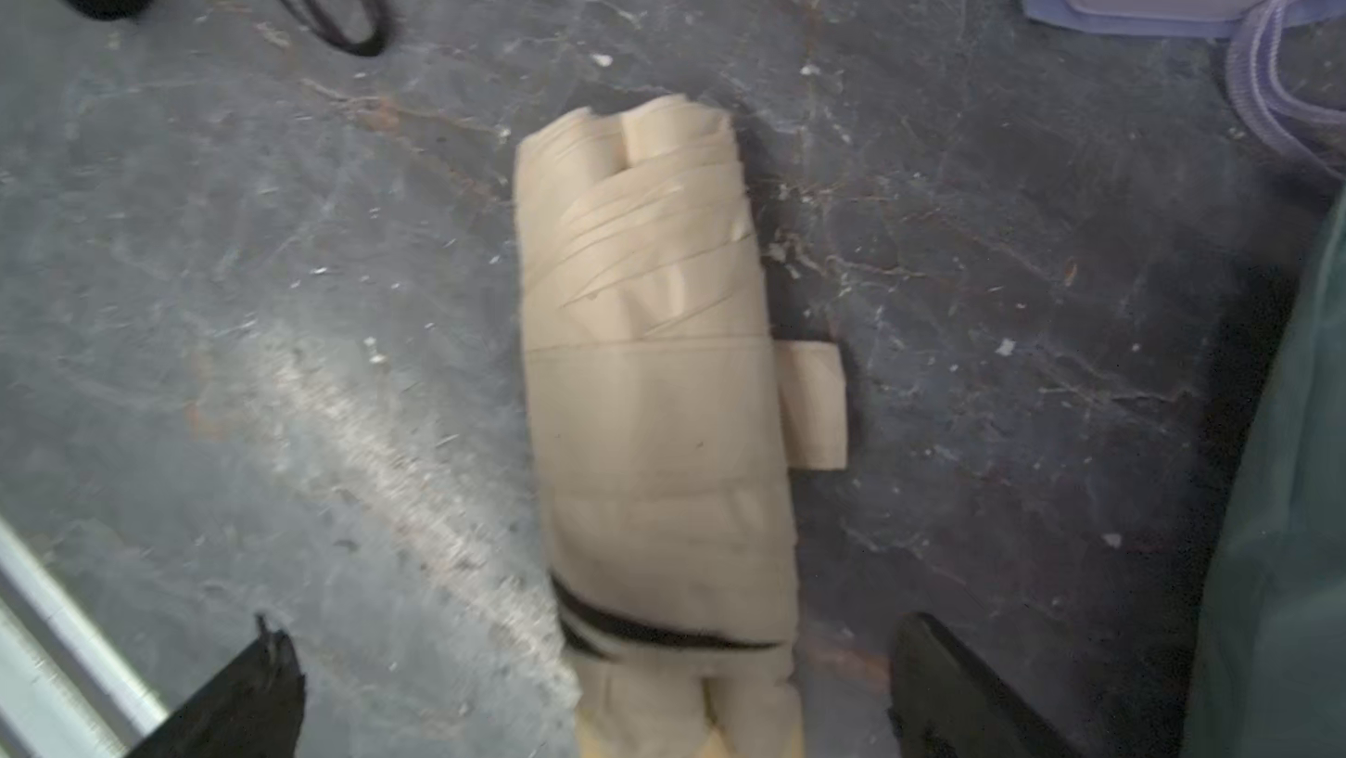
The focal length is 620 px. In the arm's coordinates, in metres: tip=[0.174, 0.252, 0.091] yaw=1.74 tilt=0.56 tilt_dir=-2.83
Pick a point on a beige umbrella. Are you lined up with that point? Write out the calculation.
Beige umbrella: at (676, 412)
Spot straight below the gripper: (603, 602)
Error right in the image ≈ 0.015 m
Error up in the image ≈ 0.037 m
Image right, in the arm's axes = (cos(yaw), sin(yaw)) = (cos(1.74), sin(1.74)) = (-0.168, 0.986)
Image up, in the arm's axes = (-sin(yaw), cos(yaw)) = (-0.986, -0.168)
Move = error right × image right + error up × image up = 0.015 × (-0.168, 0.986) + 0.037 × (-0.986, -0.168) = (-0.039, 0.009) m
New position = tip + move = (0.174, 0.252) + (-0.039, 0.009) = (0.135, 0.261) m
Length of the move = √((-0.039)² + 0.009²) = 0.040 m
Lined up (within 0.02 m)? 0.040 ≥ 0.02, so no
